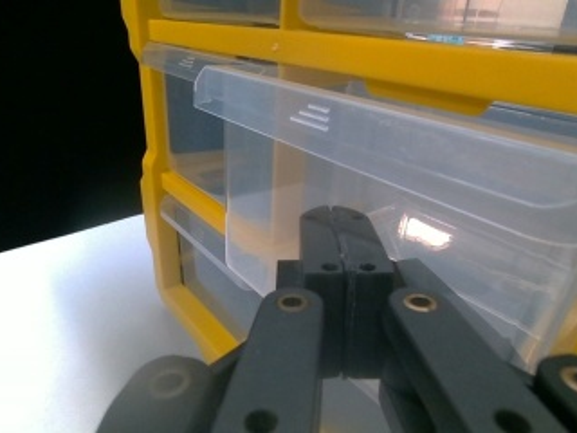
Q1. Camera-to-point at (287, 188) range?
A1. 16.4 centimeters

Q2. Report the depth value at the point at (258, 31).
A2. 15.4 centimeters

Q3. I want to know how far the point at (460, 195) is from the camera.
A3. 7.7 centimeters

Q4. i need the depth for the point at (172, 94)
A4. 24.0 centimeters

